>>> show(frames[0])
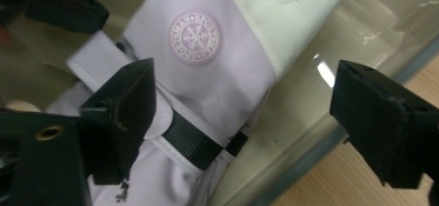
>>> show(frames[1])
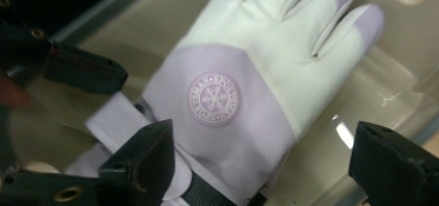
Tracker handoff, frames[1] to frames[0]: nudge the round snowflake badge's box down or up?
up
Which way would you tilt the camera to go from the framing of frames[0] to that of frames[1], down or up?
up
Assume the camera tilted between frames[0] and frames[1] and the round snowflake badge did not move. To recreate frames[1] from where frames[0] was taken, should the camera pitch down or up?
up
